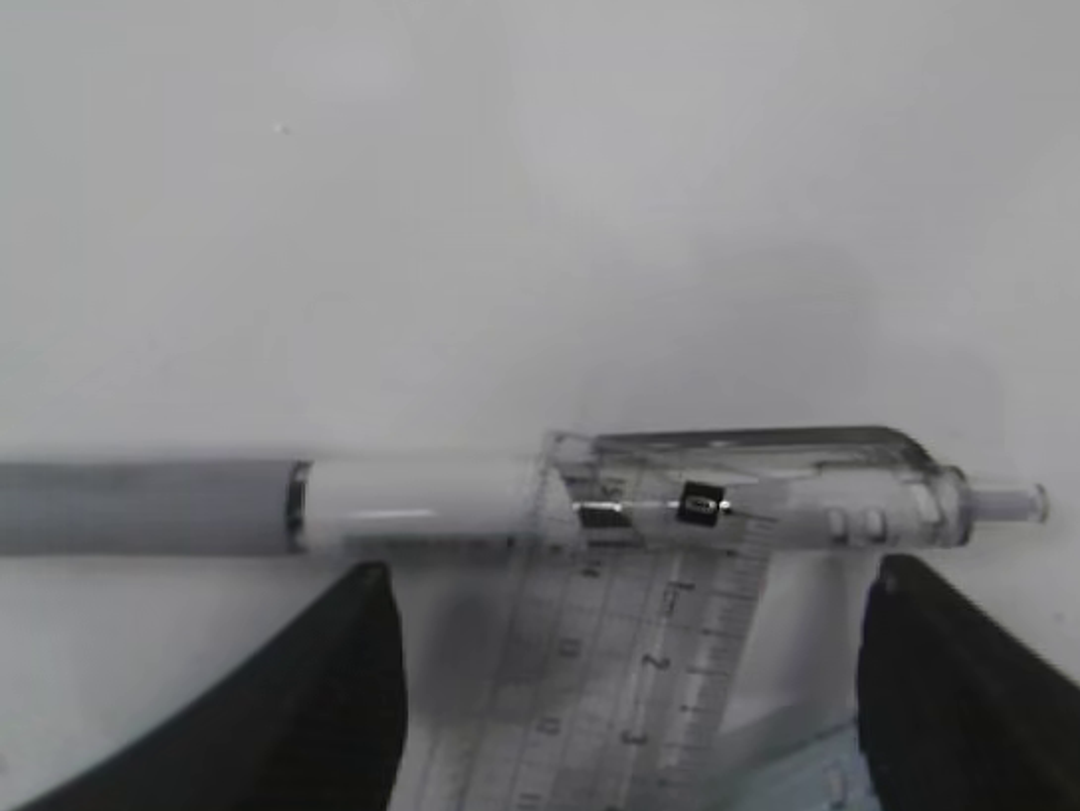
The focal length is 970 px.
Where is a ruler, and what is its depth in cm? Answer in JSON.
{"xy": [557, 786], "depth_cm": 12.1}
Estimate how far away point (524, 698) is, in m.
0.120
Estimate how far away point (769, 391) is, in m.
0.130
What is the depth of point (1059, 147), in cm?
13.2
